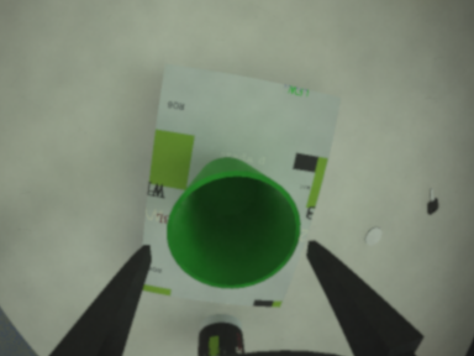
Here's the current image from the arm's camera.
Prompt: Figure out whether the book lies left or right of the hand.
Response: Right.

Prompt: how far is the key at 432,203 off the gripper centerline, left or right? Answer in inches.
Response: Right by 10.8 inches.

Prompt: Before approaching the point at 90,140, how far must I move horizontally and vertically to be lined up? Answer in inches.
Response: Left by 5.2 inches; up by 2.0 inches.

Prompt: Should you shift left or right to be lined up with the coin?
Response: Right.

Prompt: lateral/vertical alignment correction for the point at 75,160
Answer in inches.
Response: Left by 6.0 inches; up by 1.1 inches.

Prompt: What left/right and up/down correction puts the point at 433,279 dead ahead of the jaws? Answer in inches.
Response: Right by 13.4 inches; down by 6.5 inches.

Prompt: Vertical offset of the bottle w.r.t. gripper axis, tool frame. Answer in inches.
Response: Down by 6.5 inches.

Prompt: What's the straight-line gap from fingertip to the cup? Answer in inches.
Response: 2.7 inches.

